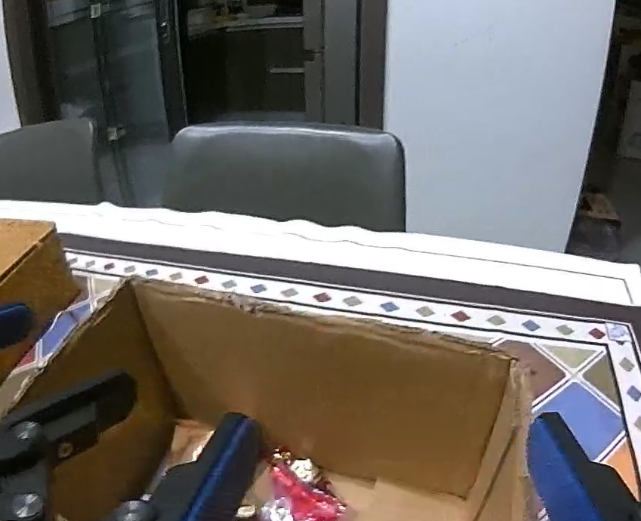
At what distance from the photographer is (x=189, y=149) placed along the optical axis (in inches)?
26.95

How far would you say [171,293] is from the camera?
265 millimetres

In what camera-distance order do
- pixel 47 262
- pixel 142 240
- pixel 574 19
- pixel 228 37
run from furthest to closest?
pixel 228 37
pixel 574 19
pixel 142 240
pixel 47 262

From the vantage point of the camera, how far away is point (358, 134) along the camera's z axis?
62.3cm

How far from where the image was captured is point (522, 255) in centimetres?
53.9

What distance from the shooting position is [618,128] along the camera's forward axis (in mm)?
2804

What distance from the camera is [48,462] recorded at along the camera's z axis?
100 millimetres

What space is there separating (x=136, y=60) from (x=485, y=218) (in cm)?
136.6

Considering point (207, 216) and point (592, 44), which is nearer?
point (207, 216)

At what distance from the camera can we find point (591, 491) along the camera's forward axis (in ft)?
0.245

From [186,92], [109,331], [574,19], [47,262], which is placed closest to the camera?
[109,331]

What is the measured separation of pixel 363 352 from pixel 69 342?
161mm

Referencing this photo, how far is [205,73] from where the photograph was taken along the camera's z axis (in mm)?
3416

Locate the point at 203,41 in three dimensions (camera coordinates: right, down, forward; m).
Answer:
(-0.951, -1.688, 3.256)

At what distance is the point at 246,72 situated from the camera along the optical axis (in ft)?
11.059

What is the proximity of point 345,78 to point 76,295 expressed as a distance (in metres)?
1.120

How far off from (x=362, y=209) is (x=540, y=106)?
31.65 inches

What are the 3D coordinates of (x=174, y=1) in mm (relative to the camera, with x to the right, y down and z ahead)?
(-520, -867, 1342)

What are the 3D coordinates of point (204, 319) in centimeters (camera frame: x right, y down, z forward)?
(-6.8, 3.3, 26.4)

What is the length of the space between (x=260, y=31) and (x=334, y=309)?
3256 millimetres

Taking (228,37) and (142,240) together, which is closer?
(142,240)

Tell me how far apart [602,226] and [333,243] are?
4.769ft

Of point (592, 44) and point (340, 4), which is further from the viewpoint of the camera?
point (340, 4)
